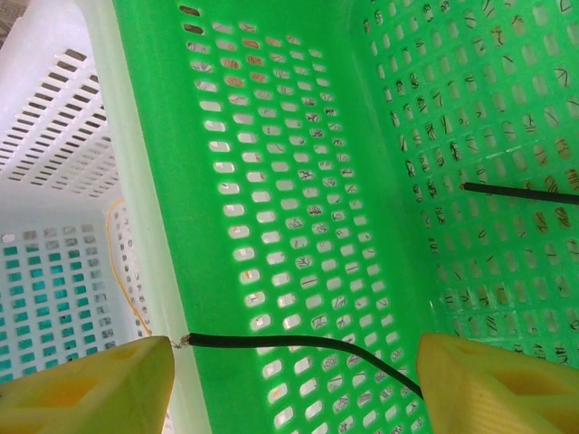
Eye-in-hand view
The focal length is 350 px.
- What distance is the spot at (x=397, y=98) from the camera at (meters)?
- 0.156 m.
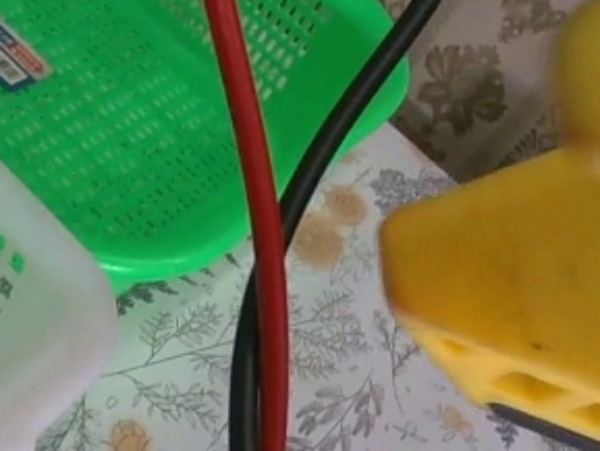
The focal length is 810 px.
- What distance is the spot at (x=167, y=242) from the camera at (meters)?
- 0.310 m.
